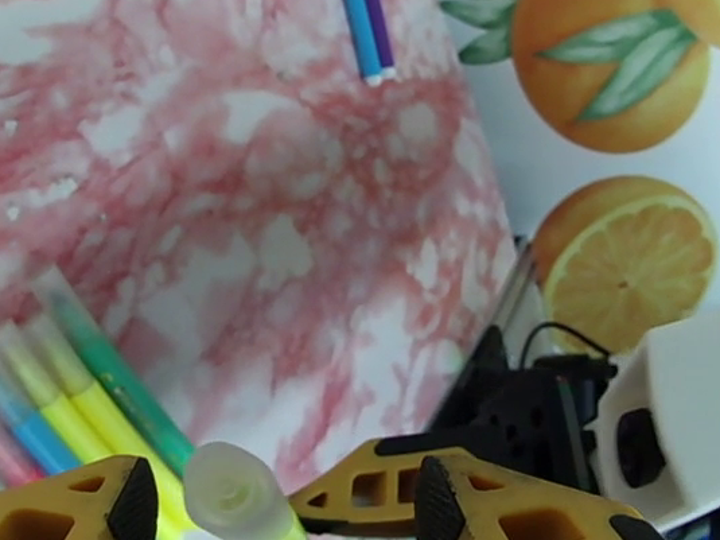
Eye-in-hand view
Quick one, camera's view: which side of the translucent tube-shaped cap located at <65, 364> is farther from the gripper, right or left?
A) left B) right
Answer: A)
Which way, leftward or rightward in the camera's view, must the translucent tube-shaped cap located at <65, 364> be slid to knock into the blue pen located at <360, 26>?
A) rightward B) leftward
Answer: A)
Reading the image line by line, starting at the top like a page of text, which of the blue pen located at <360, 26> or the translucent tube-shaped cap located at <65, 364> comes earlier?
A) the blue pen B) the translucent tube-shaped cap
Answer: A)
